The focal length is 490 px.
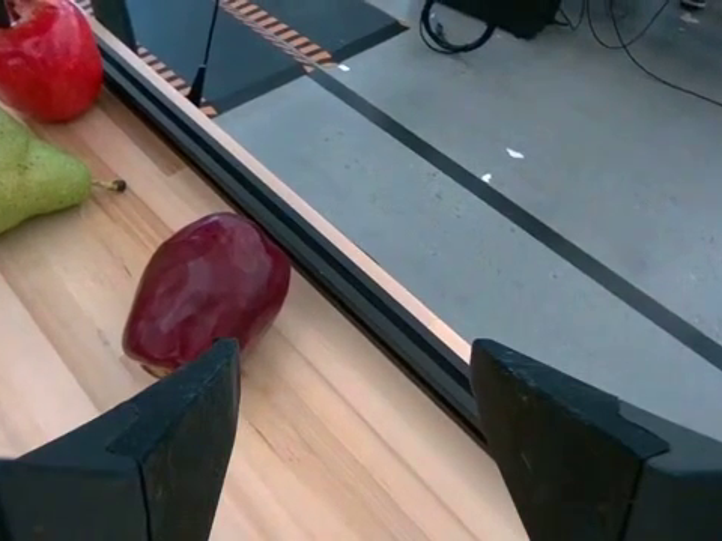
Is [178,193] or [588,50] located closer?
[178,193]

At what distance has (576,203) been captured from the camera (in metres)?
1.57

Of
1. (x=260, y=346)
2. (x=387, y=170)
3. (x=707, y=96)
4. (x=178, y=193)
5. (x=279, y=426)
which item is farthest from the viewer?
(x=707, y=96)

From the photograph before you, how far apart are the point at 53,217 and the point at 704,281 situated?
1.64 m

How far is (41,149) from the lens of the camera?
260 mm

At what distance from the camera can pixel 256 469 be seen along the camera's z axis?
224mm

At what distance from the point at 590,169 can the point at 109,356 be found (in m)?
1.72

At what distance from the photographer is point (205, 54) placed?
5.706 feet

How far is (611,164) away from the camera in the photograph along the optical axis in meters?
1.70

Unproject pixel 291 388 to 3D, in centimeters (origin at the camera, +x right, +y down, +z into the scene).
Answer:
(-3.6, 6.0, 24.9)

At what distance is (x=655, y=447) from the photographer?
0.07 meters

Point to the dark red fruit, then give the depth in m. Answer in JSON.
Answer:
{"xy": [205, 290], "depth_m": 0.209}

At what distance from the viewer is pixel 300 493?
221 mm

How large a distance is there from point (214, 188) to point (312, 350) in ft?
0.44

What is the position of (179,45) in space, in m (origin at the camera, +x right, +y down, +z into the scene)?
(-0.671, -0.831, 1.754)

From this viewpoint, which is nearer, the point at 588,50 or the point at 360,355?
the point at 360,355

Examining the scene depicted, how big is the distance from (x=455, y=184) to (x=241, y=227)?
1.39 metres

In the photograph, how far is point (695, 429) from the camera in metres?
1.20
